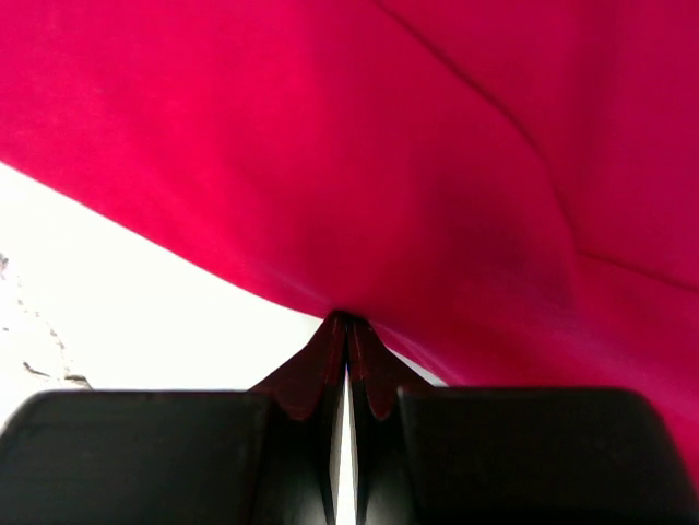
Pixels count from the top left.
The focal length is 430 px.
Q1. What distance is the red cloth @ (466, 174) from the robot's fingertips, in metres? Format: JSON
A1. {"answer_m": 0.065}

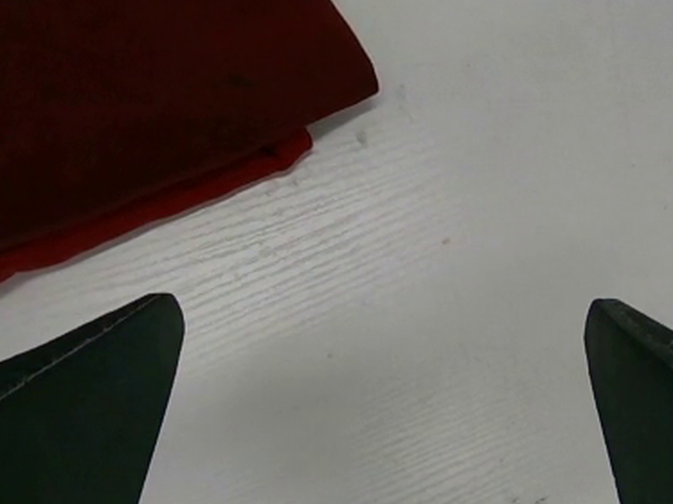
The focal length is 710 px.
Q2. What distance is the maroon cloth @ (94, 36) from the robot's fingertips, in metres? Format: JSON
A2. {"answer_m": 0.195}

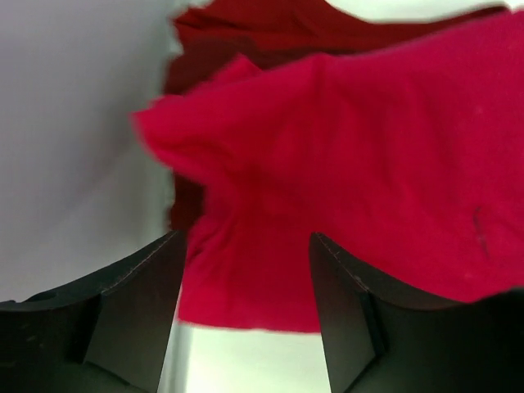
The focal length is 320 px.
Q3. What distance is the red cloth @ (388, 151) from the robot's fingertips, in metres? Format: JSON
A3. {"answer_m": 0.103}

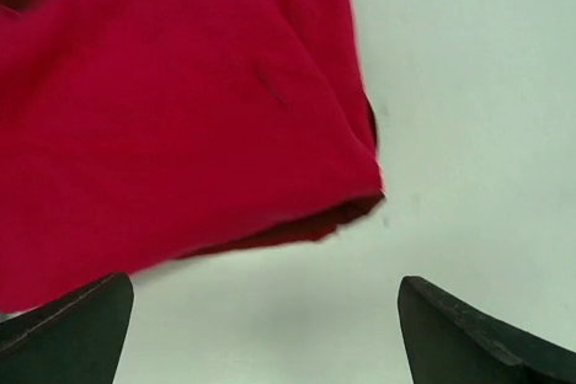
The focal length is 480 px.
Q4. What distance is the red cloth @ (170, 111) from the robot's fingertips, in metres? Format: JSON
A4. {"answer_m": 0.193}

